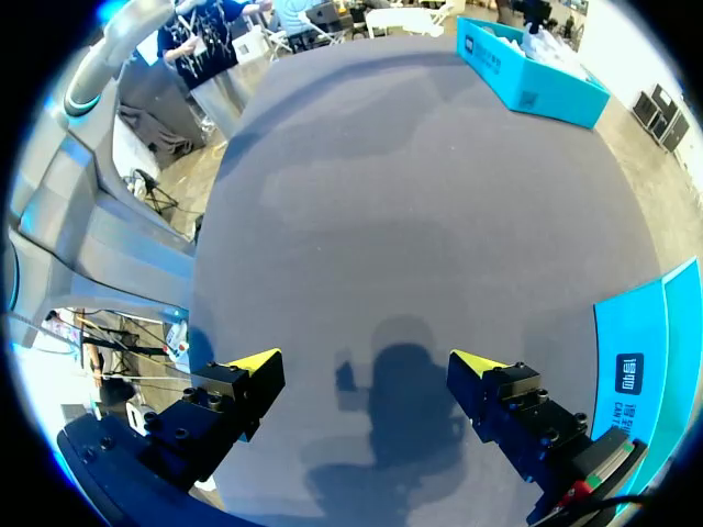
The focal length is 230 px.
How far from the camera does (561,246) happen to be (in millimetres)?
245

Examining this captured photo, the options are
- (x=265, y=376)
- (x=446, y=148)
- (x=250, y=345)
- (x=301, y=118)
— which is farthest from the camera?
(x=301, y=118)

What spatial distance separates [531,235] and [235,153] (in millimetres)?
578

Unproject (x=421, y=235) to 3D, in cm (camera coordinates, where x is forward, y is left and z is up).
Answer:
(28.3, -6.8, 4.3)

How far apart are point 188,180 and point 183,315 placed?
1.787 m

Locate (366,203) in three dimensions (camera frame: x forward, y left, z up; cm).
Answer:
(30.8, 0.1, 9.1)

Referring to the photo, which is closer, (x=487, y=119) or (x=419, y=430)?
(x=419, y=430)

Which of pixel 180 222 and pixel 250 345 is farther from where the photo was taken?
pixel 180 222

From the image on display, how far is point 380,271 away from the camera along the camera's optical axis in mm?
278

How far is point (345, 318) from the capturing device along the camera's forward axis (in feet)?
0.882

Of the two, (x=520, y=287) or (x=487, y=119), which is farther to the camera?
(x=487, y=119)

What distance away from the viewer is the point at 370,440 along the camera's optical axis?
0.726 ft

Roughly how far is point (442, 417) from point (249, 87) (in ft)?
3.861

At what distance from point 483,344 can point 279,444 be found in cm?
29.6

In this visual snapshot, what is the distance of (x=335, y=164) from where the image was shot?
1.112ft

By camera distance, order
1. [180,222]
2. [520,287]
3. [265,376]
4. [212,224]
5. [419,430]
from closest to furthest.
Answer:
[265,376]
[419,430]
[520,287]
[212,224]
[180,222]

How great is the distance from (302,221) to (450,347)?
0.257 metres

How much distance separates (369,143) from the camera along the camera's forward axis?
342 mm

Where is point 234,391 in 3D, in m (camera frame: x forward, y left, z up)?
(0.060, 0.044, -0.041)

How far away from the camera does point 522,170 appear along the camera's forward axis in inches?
11.31

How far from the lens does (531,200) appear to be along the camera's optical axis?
27.2cm

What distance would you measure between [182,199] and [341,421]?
7.501 feet

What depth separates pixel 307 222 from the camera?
315 millimetres
